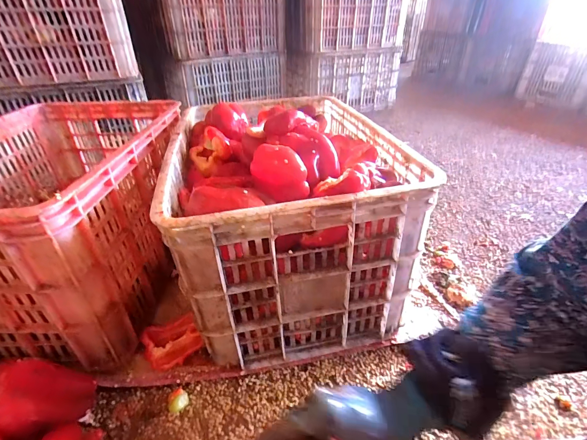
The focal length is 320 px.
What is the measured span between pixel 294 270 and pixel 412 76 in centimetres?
248.0

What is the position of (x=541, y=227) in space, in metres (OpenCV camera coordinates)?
(0.630, 0.020, 0.805)

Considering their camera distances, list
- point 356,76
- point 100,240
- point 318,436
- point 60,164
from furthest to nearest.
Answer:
point 356,76 → point 60,164 → point 100,240 → point 318,436

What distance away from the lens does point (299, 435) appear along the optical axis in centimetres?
27.5

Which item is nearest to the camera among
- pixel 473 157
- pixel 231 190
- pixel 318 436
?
pixel 318 436

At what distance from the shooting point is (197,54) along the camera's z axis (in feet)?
4.26

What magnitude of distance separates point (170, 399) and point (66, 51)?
981mm

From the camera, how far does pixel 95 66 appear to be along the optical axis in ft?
3.11

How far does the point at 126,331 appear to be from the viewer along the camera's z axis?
1.604 ft

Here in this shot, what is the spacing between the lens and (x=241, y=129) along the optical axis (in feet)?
2.13

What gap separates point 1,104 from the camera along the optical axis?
905mm

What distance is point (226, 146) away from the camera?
0.56 meters

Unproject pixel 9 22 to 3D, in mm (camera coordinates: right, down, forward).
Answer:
(-735, -512, 821)

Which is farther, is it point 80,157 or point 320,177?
point 80,157

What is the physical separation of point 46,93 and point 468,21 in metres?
2.42

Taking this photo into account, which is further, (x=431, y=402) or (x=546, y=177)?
(x=546, y=177)

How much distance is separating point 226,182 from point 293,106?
424mm

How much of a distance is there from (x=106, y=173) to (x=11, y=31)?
2.462 feet

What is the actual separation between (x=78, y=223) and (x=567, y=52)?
2376 mm

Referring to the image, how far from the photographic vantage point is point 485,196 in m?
0.94

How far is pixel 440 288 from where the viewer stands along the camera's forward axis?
2.083 feet

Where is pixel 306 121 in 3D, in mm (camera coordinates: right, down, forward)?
(21, -158, 509)

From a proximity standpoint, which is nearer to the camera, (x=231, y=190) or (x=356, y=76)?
(x=231, y=190)
